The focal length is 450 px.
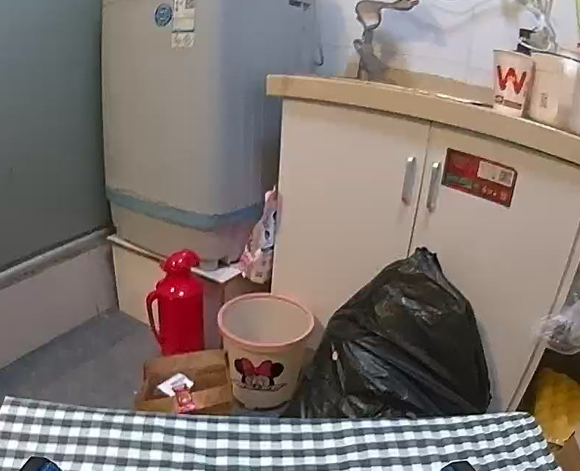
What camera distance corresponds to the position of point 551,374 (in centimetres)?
104.2

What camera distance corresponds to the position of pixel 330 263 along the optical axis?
42.19 inches

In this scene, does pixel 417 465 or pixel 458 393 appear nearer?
pixel 417 465

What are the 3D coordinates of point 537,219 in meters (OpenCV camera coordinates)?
(0.474, -0.053, 0.779)

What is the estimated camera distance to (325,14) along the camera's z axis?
4.277 feet

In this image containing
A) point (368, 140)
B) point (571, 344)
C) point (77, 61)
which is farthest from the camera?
point (77, 61)

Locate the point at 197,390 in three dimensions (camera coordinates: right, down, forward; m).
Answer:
(-0.174, 0.292, 0.806)

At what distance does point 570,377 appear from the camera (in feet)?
3.456

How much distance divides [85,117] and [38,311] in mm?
605

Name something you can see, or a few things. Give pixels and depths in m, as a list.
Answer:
- black bag [401,338]: 0.856 m
- pink bin [266,360]: 1.006 m
- grey washer [204,112]: 1.011 m
- red flask [178,302]: 1.051 m
- low brown box [186,382]: 0.821 m
- white cabinet [434,214]: 0.900 m

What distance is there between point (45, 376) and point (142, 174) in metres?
0.644

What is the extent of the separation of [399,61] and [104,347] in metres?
1.233

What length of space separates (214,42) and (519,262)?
789 mm

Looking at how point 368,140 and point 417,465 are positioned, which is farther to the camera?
point 368,140

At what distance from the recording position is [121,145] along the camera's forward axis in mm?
1201

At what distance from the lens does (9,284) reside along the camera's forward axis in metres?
1.108

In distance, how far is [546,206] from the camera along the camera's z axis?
2.497ft

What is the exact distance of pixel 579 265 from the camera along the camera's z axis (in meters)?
0.760
